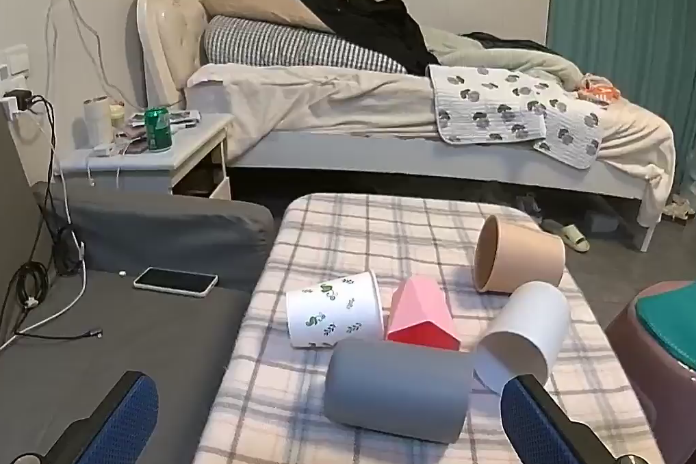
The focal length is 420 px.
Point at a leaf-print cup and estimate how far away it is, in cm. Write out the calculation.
Pixel: (330, 312)
Endpoints: (287, 318), (381, 303)
Span in the image = √((381 − 287)² + (318 − 303)²) = 95 px
Real span ≈ 8.1 cm
Distance = focal length × real span ÷ span in the image = 420 × 8.1 ÷ 95 = 35.8 cm
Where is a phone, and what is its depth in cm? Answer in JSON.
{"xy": [155, 278], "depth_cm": 79.6}
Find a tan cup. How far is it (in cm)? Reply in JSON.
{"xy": [512, 256], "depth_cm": 41.6}
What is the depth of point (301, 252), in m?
0.534
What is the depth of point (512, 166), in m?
1.396
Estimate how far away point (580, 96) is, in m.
1.403
